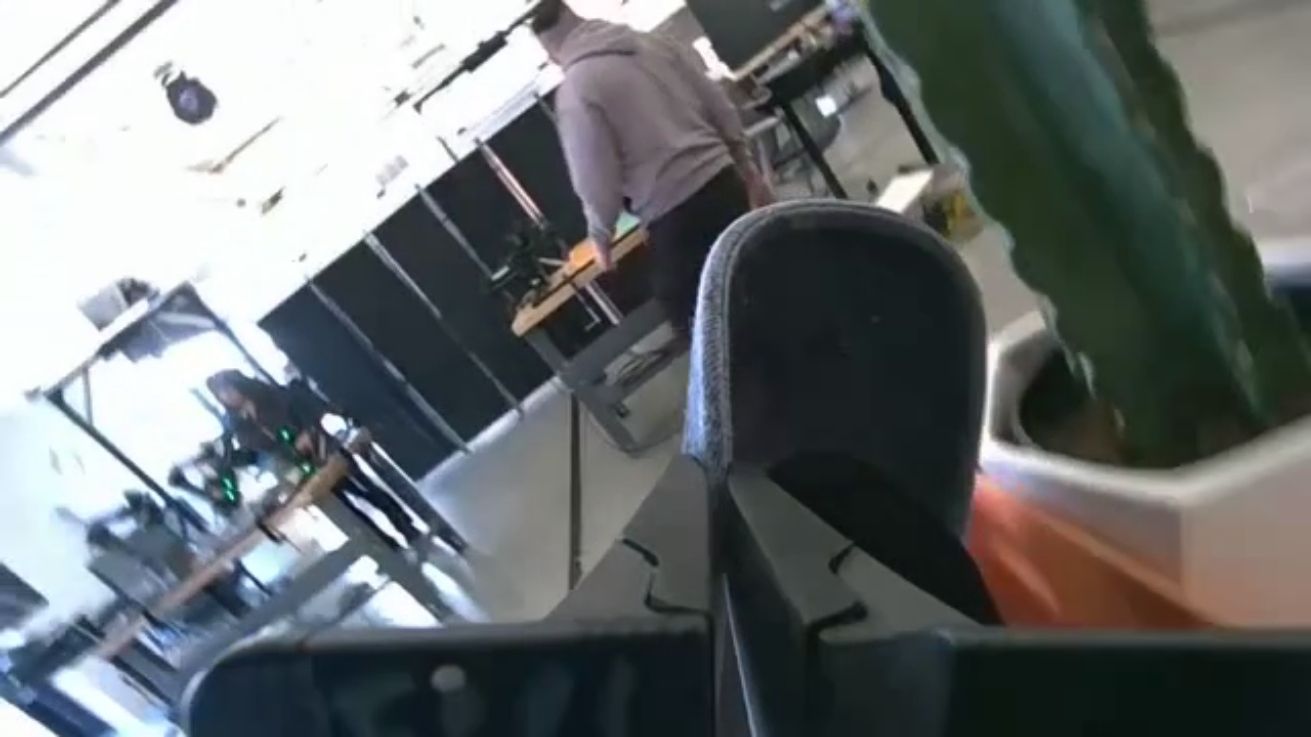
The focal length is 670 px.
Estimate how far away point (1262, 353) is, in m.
0.210
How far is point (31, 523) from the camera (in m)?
3.306
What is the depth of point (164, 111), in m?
3.378
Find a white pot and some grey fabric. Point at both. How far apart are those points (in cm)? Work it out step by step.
White pot: pixel (1209, 518), depth: about 19.5 cm
Grey fabric: pixel (840, 361), depth: about 14.3 cm
Gap across the image: about 13.2 cm
Depth gap = 19.5 - 14.3 = 5.2 cm
Straight-line distance = sqrt(gap across the image^2 + depth gap^2) = sqrt(13.2^2 + 5.2^2) = 14.2 cm
